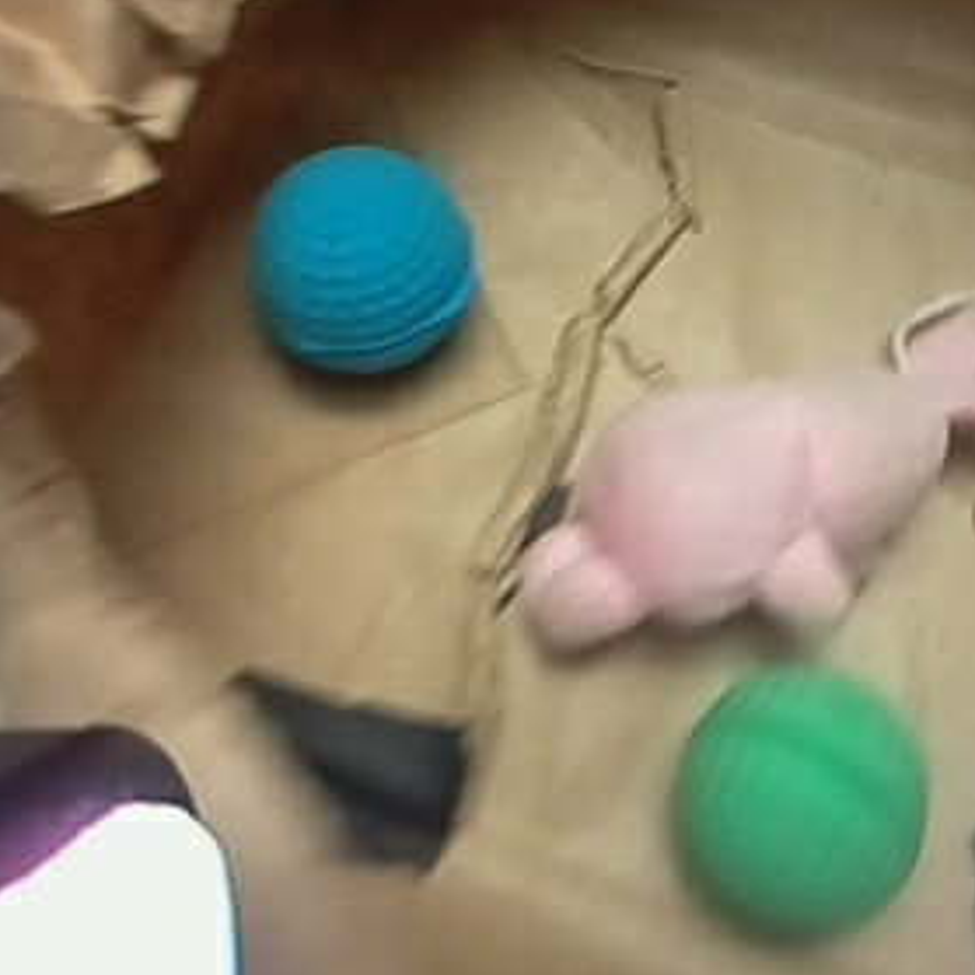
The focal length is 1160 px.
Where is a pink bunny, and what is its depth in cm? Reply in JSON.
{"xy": [728, 497], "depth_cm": 19.1}
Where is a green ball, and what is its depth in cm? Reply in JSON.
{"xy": [798, 802], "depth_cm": 17.5}
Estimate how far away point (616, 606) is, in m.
0.20
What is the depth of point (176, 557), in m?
0.22
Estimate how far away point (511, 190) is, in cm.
24.1
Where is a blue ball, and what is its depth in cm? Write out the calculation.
Pixel: (365, 267)
Edges: (256, 260), (473, 260)
Apparent size = 473 − 256 = 217 px
Real size ≈ 3.9 cm
Distance from the camera = focal length × real size ÷ apparent size = 1160 × 3.9 ÷ 217 = 20.8 cm
